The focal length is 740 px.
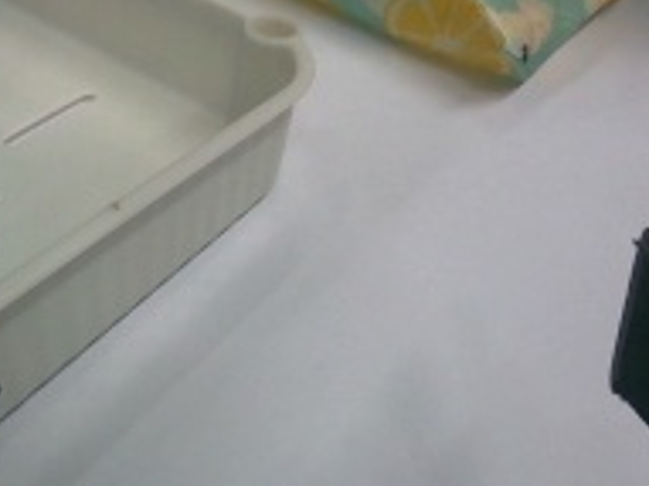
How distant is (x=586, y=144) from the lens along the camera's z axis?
0.257 m

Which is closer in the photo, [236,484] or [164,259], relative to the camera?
[236,484]

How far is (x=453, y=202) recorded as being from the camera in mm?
225

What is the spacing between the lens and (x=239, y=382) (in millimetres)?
167

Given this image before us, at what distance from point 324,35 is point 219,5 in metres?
0.078

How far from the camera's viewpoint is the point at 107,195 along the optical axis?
19.9 cm

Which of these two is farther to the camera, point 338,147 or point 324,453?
point 338,147

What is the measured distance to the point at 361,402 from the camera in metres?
0.170

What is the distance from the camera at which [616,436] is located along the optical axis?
0.580 feet

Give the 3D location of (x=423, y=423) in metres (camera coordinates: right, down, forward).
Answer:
(0.021, 0.040, 0.169)

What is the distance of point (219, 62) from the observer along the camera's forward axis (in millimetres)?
217

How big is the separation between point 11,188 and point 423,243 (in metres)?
0.115

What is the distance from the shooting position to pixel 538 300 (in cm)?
20.3

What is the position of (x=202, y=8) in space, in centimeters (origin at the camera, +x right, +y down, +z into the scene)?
(-3.6, -6.8, 21.1)

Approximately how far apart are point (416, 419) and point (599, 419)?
0.044m
